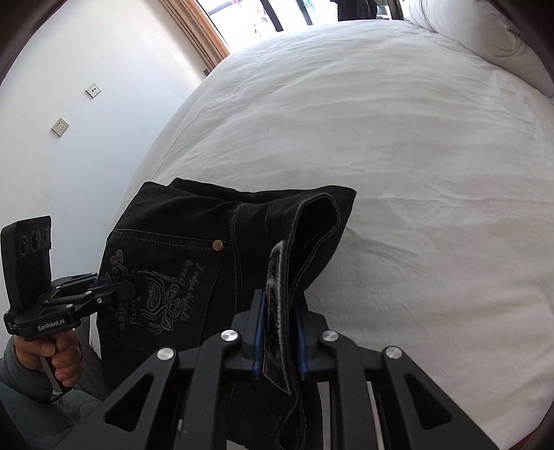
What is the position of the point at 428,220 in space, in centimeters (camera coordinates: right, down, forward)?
(14.4, -1.8, 16.6)

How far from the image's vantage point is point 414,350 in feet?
0.415

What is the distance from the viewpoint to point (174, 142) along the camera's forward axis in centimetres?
41.9

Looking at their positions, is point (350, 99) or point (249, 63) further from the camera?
point (249, 63)

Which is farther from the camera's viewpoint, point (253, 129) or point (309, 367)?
point (253, 129)

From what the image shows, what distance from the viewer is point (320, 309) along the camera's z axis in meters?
0.171

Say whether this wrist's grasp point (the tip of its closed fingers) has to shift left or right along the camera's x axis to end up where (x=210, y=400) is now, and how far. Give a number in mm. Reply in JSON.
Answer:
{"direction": "left", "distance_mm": 20}

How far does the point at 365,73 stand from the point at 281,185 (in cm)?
33.8

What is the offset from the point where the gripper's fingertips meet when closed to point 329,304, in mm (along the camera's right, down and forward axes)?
(43, 18, 41)

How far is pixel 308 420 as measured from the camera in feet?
0.379

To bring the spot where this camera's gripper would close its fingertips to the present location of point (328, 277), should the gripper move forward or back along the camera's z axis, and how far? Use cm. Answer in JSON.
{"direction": "forward", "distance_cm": 5.1}

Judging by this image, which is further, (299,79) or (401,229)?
(299,79)

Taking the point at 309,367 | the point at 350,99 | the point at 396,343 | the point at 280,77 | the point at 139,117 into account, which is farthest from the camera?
the point at 139,117

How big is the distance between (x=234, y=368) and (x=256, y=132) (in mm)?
329

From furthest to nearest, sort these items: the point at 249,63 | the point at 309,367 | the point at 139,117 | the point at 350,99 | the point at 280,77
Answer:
the point at 139,117 → the point at 249,63 → the point at 280,77 → the point at 350,99 → the point at 309,367

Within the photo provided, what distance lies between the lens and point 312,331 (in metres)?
0.085

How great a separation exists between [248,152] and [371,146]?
17.3 cm

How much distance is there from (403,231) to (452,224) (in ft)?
0.186

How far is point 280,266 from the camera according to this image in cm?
9.8

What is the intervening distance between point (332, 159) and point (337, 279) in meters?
0.143

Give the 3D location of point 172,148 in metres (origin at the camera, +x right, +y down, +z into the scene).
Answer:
(-0.234, -0.205, 0.406)

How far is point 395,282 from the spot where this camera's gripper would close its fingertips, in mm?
102

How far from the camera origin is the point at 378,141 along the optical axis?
8.89 inches

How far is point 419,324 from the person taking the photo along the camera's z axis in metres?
0.134

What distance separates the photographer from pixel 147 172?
409mm

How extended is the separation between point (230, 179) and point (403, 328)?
26.8 cm

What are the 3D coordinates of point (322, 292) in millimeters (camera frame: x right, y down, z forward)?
(39, 46, 177)
